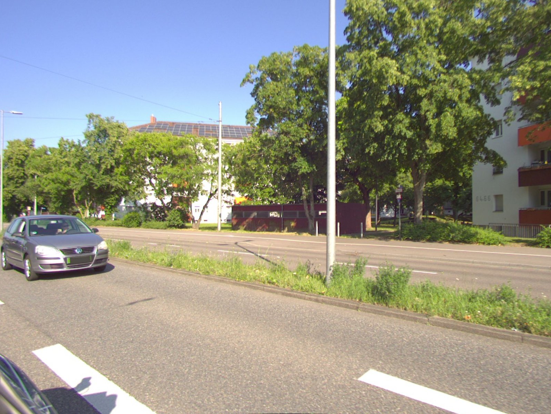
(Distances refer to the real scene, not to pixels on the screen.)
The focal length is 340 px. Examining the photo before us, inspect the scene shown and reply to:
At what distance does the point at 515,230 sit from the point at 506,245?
36.2 feet

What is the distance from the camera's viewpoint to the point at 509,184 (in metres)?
23.4

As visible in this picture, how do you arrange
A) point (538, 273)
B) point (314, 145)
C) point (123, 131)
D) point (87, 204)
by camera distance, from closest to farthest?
point (538, 273), point (314, 145), point (123, 131), point (87, 204)

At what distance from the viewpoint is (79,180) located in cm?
4161

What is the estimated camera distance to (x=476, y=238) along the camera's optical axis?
15.3 m

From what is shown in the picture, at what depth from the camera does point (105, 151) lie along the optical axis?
40.7 metres

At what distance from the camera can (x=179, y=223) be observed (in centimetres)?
3239

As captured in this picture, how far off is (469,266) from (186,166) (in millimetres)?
24006

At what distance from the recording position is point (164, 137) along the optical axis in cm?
3456

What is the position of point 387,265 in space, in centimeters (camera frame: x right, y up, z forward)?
(328, -166, 990)

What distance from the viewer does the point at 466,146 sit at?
682 inches

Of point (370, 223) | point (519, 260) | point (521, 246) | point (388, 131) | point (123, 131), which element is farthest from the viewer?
point (123, 131)

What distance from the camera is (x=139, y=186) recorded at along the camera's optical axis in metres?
37.3

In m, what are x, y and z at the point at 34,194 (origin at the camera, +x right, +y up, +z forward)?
(-41.71, 2.15, 61.52)

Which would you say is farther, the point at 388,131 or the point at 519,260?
the point at 388,131

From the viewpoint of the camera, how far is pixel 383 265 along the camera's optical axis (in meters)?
9.97

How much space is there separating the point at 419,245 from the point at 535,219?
1170 cm

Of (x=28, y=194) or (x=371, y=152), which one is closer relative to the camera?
(x=371, y=152)

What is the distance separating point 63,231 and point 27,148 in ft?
278

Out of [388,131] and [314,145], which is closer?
[388,131]

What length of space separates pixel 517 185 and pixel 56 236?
26126 mm

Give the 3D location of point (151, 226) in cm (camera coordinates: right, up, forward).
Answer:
(-1240, -189, 3506)

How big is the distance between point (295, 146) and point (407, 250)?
1127 centimetres
